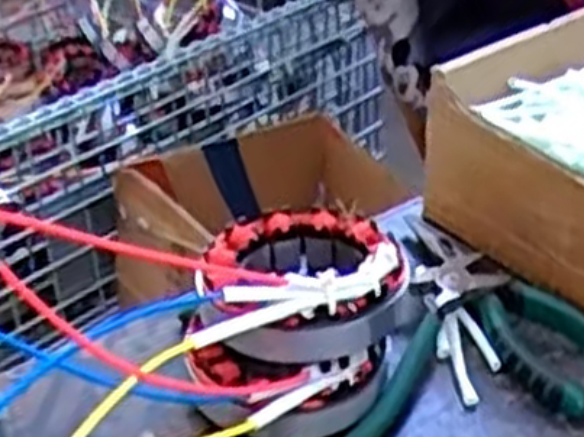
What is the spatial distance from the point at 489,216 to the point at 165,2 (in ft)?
3.49

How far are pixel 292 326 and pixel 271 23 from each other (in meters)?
0.89

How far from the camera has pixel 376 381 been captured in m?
0.48

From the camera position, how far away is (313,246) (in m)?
0.50

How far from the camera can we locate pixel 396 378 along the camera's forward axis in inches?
19.33

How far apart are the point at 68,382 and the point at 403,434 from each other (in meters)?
0.14

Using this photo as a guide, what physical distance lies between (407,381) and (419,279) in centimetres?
5.8

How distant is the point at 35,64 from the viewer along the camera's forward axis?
1.63 m

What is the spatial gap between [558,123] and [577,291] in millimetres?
93

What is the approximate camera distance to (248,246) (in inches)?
19.51

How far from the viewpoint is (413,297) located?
0.54 m

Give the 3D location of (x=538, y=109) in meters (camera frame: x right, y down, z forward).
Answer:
(0.131, -0.059, 0.584)

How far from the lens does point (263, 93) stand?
4.364 feet

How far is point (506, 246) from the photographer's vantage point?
568 millimetres

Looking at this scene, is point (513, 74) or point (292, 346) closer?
point (292, 346)

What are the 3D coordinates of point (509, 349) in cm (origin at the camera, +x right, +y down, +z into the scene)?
(10.1, 6.1, 51.2)

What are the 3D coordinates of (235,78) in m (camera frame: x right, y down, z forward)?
(-0.061, -0.157, 1.292)

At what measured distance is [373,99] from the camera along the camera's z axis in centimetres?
144.2

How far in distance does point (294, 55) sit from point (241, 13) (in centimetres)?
16.3
